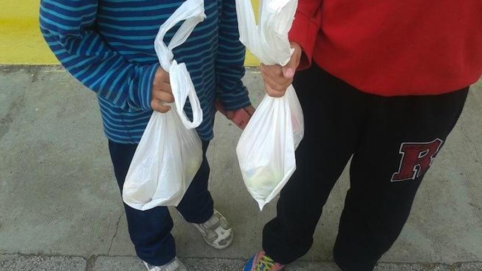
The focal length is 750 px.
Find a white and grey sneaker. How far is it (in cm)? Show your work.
Location: (216, 231)
Edges: (207, 220), (228, 246)
Apparent size = √((228 - 207)² + (246 - 220)²) = 33 px
Actual size ≈ 10.0 cm
Depth = focal length × actual size / apparent size = 750 × 10.0 / 33 = 227.3 cm
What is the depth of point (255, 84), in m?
2.949
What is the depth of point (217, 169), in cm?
256.3
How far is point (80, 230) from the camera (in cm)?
234.8
